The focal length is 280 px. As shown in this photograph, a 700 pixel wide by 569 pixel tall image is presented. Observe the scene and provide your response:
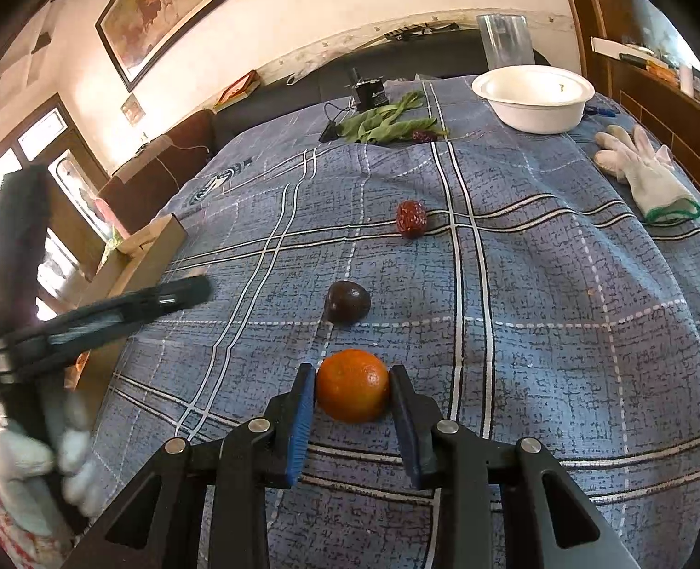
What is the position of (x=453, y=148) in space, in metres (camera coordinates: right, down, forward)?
(0.085, -0.113, 0.203)

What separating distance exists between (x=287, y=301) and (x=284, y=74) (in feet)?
5.491

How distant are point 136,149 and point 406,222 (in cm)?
317.2

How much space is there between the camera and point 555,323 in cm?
11.0

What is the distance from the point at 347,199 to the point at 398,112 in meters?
0.232

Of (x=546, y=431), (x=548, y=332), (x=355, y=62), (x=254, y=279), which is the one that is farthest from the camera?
(x=355, y=62)

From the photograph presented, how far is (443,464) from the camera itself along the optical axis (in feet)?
0.198

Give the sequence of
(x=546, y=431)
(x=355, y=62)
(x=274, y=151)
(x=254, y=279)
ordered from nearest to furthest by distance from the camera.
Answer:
(x=546, y=431)
(x=254, y=279)
(x=274, y=151)
(x=355, y=62)

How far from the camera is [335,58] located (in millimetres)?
1035

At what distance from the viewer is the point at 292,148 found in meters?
0.394

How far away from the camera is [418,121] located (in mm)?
282

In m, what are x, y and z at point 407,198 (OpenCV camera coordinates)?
(0.043, -0.065, 0.203)

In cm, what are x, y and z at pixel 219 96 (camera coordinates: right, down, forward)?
(-87.8, -129.3, 146.0)

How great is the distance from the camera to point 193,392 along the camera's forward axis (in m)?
0.157

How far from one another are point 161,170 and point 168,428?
5.602ft

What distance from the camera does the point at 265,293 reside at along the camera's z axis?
0.195m

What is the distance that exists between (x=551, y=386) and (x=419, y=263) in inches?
3.96

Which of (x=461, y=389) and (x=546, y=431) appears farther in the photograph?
(x=461, y=389)

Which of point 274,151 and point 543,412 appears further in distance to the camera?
point 274,151

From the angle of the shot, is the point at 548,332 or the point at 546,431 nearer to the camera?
the point at 546,431

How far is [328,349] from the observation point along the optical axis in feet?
0.479

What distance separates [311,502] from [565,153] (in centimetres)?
31.7

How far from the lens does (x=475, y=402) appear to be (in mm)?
102
